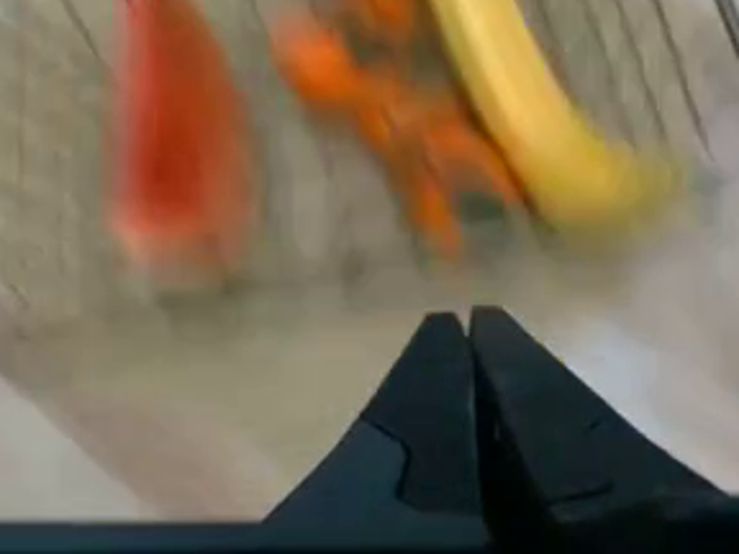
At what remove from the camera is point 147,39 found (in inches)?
13.52

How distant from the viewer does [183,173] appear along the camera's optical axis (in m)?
0.341

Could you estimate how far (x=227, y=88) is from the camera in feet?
1.274

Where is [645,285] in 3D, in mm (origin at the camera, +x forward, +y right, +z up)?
(358, 118, -3)

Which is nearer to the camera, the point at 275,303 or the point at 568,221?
the point at 568,221

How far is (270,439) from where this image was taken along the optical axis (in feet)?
1.167

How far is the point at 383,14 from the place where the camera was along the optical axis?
14.67 inches

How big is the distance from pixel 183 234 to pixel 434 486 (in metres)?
0.282

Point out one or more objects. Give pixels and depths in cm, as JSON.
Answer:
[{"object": "basket", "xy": [311, 50], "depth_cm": 36.6}]

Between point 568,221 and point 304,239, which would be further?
point 304,239

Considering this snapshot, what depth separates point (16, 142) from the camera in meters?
0.409

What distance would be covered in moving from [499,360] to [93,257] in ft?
1.079

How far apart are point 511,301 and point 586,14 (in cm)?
15.1

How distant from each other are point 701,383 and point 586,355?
0.047 meters

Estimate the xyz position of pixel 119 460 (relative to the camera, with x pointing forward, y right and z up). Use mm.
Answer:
(359, -106, -77)

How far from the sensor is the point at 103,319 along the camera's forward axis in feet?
1.240

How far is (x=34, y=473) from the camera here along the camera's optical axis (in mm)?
361

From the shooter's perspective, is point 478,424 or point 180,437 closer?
point 478,424
